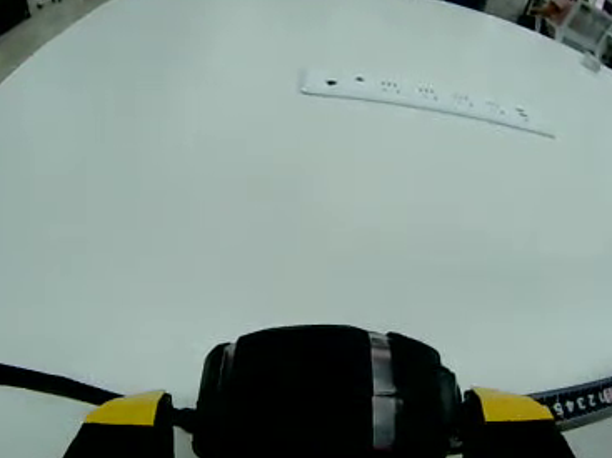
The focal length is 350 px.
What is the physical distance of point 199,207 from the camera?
219mm

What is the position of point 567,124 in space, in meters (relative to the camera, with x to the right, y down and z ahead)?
(0.345, -0.140, 0.359)

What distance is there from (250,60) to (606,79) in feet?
2.88

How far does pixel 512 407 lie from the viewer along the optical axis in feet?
0.25

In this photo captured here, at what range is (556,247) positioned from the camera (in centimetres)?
22.1

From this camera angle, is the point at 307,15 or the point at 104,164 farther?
the point at 307,15

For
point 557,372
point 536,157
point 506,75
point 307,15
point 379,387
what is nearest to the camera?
point 379,387

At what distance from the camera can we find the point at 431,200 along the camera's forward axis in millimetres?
239

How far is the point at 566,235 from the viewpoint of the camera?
9.06 inches

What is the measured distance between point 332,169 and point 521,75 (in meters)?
0.41

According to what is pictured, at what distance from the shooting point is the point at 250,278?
0.19 meters

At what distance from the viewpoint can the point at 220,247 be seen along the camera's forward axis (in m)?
0.20

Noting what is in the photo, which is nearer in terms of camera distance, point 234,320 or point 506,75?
point 234,320

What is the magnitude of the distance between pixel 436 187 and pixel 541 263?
98mm

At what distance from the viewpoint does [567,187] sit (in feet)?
0.89

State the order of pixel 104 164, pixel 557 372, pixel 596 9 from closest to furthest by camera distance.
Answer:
pixel 557 372 < pixel 104 164 < pixel 596 9

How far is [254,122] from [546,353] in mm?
273

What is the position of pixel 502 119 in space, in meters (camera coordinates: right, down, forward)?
(0.215, -0.121, 0.332)

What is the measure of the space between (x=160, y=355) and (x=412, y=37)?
52.0cm

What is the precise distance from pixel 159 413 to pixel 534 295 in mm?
220

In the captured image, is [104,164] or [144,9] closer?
[104,164]

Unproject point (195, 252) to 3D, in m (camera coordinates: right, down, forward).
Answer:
(-0.064, 0.014, 0.198)

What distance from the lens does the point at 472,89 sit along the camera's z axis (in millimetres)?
369
